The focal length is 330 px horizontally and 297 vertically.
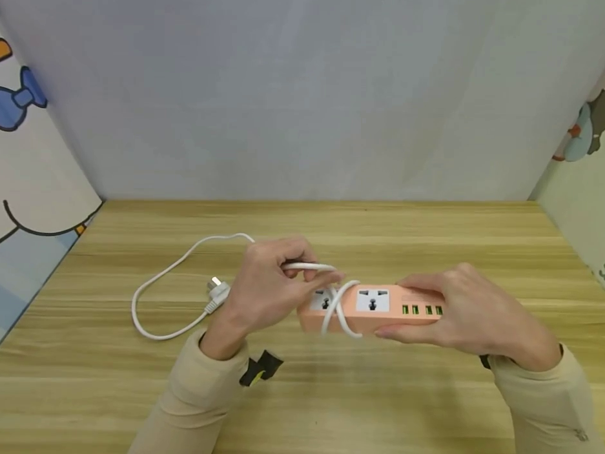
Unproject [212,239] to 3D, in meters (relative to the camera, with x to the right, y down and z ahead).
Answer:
(-0.169, 0.025, 0.620)

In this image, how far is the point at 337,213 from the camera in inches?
28.98

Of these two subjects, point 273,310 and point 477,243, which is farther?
point 477,243

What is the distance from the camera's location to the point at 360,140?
675 mm

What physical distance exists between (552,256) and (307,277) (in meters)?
0.563

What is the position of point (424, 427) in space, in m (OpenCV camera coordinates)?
(0.156, 0.285, 0.419)

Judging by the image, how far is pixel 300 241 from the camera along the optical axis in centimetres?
32.5

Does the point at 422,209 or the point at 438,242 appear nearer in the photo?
the point at 438,242

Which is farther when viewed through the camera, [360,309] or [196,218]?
[196,218]

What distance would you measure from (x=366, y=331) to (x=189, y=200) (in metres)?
0.581

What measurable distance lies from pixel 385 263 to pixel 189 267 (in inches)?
14.63

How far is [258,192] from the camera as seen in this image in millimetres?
764

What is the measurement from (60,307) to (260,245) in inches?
19.01

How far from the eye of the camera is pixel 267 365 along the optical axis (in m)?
0.375

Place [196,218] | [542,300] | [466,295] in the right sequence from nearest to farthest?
[466,295] < [542,300] < [196,218]

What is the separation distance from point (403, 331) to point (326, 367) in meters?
0.219

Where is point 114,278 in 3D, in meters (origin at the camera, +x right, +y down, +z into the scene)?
(-0.354, 0.107, 0.621)

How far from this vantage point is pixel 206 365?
0.303 meters

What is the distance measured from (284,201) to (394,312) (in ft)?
1.628

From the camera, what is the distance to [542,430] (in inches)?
11.43

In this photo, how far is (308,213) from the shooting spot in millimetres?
741

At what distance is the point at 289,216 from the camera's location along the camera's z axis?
734mm

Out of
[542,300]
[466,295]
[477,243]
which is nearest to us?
[466,295]
